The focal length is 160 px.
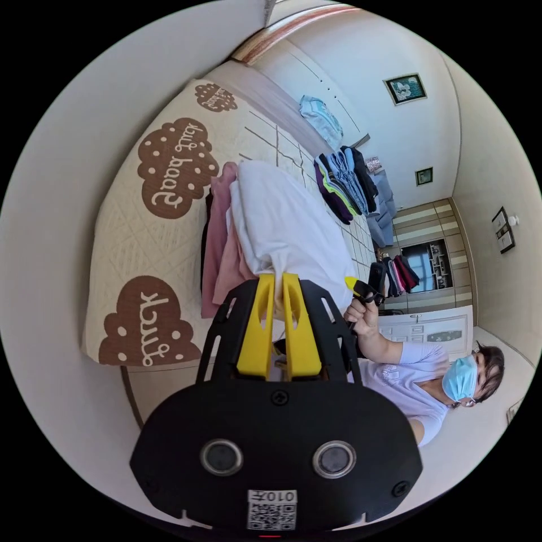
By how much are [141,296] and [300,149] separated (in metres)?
0.943

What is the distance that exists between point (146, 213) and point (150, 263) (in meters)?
0.086

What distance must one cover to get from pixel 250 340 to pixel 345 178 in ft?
2.828

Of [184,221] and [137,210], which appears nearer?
[137,210]

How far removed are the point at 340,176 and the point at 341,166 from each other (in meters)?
0.075

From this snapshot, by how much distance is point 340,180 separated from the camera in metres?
0.659

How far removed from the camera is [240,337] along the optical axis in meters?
0.074

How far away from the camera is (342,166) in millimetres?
652

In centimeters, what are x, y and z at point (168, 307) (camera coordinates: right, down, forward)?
(-16.8, 5.0, 22.0)

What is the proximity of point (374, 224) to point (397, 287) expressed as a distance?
2.032 meters

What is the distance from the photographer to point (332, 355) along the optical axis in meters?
0.065

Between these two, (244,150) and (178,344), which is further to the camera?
(244,150)

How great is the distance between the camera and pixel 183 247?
24.5cm

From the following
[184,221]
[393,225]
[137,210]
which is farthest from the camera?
[393,225]

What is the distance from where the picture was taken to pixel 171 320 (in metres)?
0.221

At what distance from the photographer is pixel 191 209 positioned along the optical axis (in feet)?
0.845

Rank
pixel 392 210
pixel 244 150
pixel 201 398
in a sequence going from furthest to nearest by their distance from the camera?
pixel 392 210 → pixel 244 150 → pixel 201 398

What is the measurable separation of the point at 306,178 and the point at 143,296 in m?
0.763

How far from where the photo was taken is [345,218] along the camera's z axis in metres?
0.892

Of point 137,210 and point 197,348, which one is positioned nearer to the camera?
point 137,210

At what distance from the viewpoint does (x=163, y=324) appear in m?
0.212

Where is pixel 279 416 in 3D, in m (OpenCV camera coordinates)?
(0.002, 0.047, 0.040)

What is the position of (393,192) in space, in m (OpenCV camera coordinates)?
(2.763, -1.922, 2.679)
